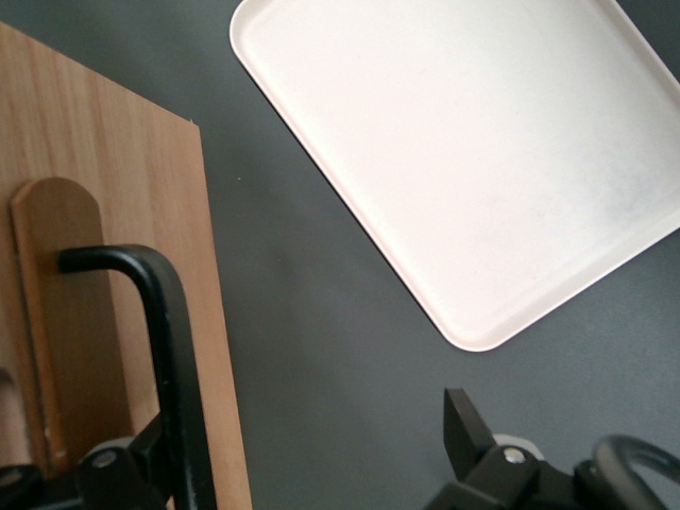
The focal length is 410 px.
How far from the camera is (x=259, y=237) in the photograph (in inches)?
15.52

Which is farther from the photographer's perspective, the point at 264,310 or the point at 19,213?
the point at 264,310

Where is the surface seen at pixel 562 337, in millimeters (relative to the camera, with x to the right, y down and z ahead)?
(194, 73, 363)

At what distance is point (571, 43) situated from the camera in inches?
13.36

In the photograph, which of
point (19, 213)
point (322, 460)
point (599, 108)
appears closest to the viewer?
point (19, 213)

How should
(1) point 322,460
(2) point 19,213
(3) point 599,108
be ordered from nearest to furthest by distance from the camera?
(2) point 19,213, (3) point 599,108, (1) point 322,460

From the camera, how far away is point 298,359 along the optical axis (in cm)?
40.0

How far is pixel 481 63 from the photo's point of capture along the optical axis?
1.150ft

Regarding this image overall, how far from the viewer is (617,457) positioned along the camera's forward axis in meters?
0.095

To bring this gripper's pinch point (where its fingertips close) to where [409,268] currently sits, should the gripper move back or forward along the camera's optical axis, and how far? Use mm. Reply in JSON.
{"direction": "forward", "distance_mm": 219}

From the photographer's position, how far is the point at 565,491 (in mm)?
91

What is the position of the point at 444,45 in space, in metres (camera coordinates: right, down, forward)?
(0.087, -0.183, 0.354)

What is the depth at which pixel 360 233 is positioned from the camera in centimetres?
38.0

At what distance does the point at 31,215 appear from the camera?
0.111m

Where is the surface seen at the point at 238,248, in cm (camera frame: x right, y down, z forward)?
(-10.4, -0.7, 39.8)

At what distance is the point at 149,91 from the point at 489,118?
322mm

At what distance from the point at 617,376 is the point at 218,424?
0.340m

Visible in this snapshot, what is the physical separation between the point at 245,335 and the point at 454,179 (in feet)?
0.812

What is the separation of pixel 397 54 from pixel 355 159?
0.324 feet

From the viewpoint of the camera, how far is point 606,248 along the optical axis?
350 millimetres

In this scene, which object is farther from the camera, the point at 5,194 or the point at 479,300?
the point at 479,300

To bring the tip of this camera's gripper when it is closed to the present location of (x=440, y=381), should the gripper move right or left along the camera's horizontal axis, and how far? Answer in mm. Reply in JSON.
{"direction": "right", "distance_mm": 99}

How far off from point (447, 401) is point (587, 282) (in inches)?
11.25

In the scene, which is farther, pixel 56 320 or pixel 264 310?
pixel 264 310

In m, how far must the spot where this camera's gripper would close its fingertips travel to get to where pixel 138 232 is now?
0.101

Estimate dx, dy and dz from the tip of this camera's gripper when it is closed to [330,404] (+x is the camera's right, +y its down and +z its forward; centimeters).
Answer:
(-0.4, 9.2, 24.4)

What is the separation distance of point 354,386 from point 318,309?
8.2 centimetres
